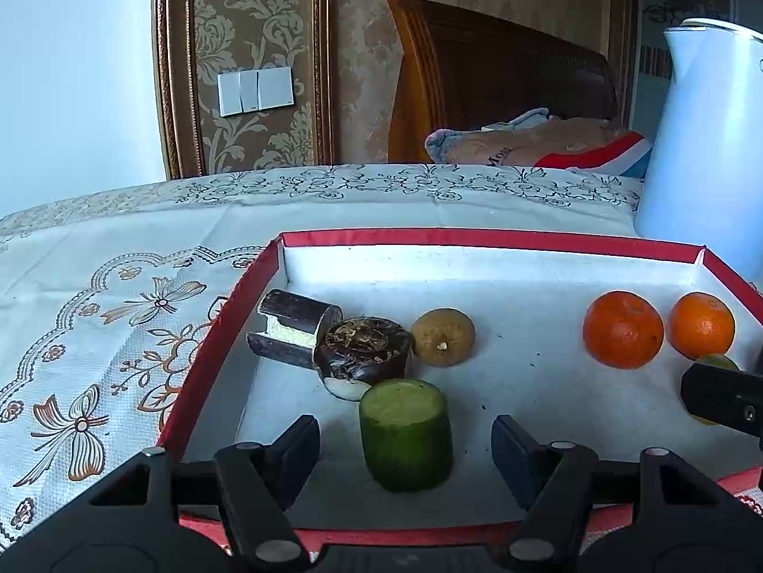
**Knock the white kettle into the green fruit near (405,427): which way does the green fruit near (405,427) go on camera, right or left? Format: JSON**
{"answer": "left"}

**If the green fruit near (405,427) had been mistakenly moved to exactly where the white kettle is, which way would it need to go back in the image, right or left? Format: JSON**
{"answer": "left"}

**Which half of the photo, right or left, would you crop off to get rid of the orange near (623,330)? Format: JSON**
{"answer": "right"}

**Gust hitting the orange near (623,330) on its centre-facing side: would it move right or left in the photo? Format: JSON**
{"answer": "right"}

